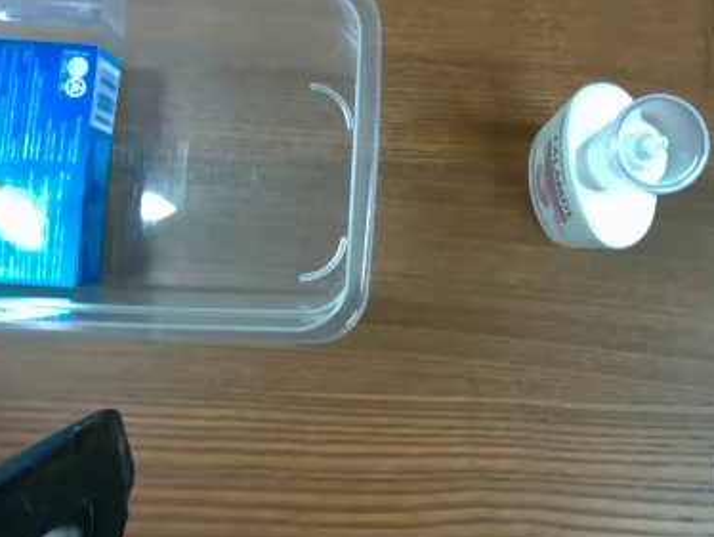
**Reply with right or left: which side of the blue box @ [14, 100] is the white bottle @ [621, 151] on in the image?**
Right.

**I need the gripper to get away from the white bottle. In the image, should it go down or up?**
Down.

